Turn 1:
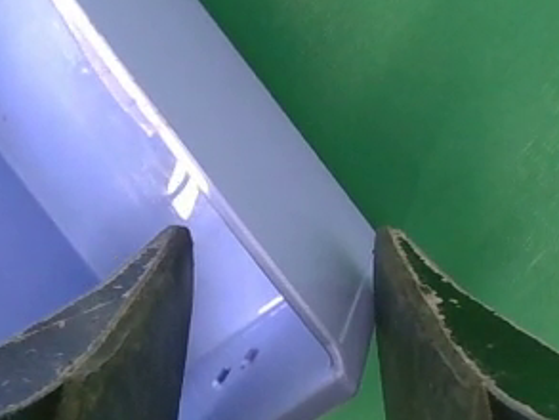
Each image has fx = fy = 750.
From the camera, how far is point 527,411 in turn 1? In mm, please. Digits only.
65
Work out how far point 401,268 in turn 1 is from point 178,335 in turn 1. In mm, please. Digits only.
39
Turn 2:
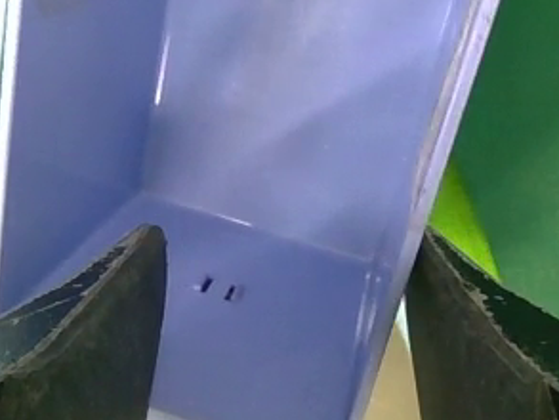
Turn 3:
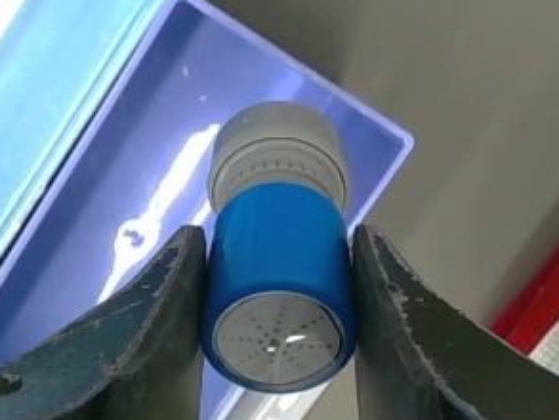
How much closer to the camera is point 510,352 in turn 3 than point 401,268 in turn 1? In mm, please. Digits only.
31
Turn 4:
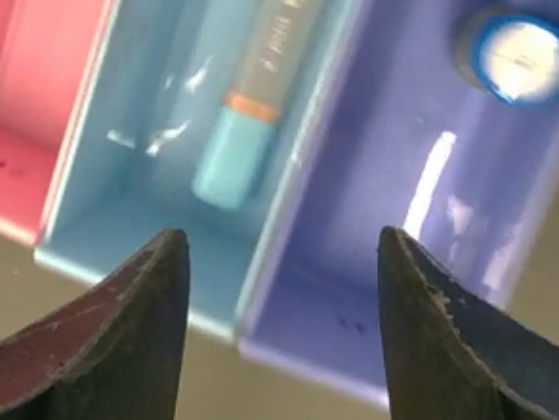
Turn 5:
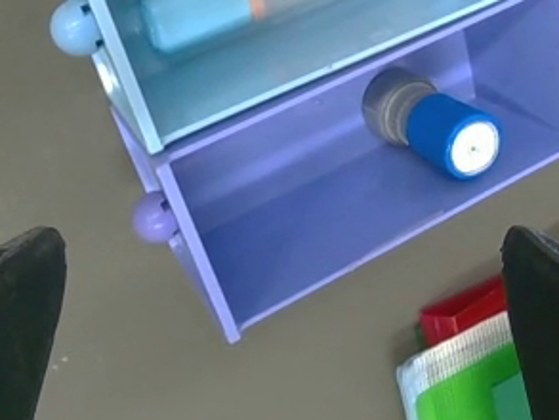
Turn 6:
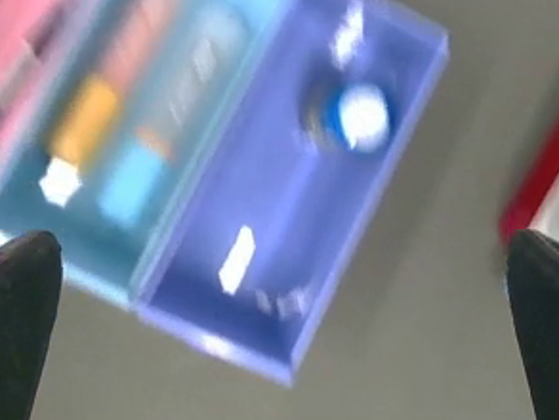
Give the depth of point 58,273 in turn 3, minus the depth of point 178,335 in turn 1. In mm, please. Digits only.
139
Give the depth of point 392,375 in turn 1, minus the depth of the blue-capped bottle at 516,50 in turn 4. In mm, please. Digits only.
-102
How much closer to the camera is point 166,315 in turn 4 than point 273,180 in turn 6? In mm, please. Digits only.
274
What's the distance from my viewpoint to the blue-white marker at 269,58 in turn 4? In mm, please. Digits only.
285
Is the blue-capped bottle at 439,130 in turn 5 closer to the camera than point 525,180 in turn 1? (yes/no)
No
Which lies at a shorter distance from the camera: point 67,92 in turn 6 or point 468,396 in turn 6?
point 67,92 in turn 6
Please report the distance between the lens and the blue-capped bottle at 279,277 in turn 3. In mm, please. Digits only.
122
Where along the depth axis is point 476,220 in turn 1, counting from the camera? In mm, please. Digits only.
174
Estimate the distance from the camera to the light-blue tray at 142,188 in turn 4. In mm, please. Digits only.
325
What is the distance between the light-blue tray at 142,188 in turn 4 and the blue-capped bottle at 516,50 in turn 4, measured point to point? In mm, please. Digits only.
171
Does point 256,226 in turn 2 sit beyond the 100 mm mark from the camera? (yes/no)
Yes
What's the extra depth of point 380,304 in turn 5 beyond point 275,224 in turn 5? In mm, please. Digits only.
66
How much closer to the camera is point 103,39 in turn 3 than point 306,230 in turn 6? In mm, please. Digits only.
148
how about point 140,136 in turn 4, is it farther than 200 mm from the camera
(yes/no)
Yes
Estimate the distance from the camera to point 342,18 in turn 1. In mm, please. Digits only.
171
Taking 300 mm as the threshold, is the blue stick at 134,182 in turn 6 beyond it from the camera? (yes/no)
Yes
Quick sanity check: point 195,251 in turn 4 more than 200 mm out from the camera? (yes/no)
Yes
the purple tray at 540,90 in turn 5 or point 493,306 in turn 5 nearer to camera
purple tray at 540,90 in turn 5
